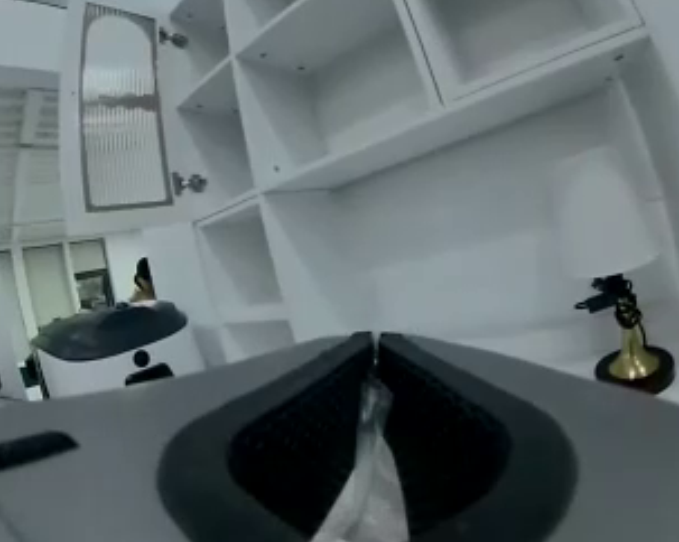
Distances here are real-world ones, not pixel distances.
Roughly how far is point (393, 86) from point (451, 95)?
35.6 cm

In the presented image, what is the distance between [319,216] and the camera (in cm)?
82.1

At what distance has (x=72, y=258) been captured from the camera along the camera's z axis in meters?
6.27

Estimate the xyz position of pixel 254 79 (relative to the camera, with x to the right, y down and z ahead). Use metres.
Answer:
(-0.212, -0.439, 0.702)

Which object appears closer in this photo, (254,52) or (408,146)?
(408,146)

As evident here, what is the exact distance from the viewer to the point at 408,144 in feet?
1.89

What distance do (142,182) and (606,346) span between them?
110.7cm

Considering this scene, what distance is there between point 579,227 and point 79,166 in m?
0.99

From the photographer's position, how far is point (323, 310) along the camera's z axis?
2.584 feet

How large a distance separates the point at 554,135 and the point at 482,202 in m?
0.20

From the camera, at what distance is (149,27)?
2.533 ft

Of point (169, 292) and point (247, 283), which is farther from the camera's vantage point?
point (169, 292)

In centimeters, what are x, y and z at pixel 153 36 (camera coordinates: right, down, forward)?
(-57.8, -65.3, 78.6)

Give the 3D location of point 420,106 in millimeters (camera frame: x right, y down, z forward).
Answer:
(182, -369, 688)

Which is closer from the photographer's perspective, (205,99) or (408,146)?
(408,146)

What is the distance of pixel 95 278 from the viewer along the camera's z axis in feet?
21.61

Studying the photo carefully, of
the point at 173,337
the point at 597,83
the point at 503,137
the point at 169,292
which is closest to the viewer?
the point at 597,83

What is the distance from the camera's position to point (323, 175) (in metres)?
0.68

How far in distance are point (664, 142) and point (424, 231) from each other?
1.687 ft

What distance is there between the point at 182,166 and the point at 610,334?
1.09m

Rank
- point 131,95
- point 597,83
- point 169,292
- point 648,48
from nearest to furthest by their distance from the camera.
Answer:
point 648,48, point 597,83, point 131,95, point 169,292

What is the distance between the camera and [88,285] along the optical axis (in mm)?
6518

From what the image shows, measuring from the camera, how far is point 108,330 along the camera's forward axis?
104.2cm
